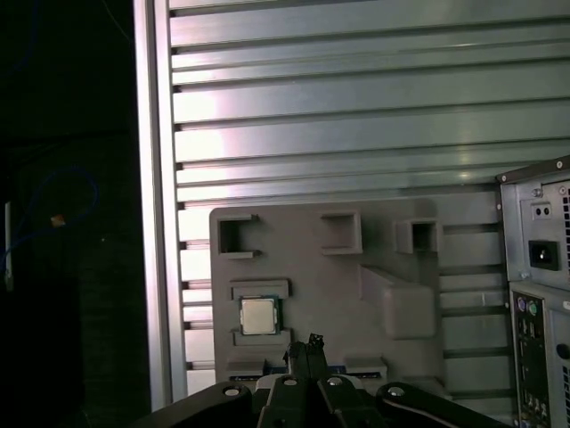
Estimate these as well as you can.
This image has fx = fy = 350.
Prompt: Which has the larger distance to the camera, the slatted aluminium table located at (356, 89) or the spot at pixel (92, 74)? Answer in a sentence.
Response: The farther one is the spot at pixel (92, 74).

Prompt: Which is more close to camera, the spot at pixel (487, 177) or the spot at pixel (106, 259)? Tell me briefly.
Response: the spot at pixel (487, 177)

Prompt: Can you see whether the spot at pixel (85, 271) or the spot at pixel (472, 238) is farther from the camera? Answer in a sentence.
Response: The spot at pixel (85, 271) is further.

